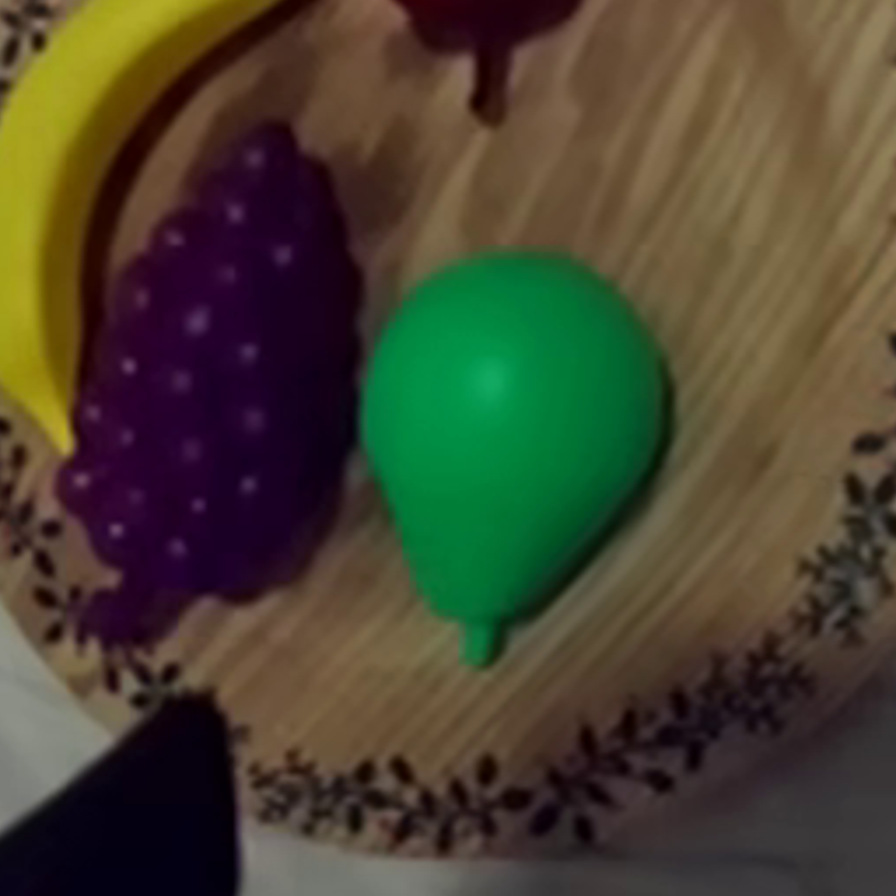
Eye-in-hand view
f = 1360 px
<question>Turn this photo 90° to the right: does the banana end up above or below the pear?</question>
<answer>Above.</answer>
<question>If the arm adds an item to the right end of the row formed by the pear and the banana, which one does it go next to, the banana or the pear?</question>
<answer>The pear.</answer>
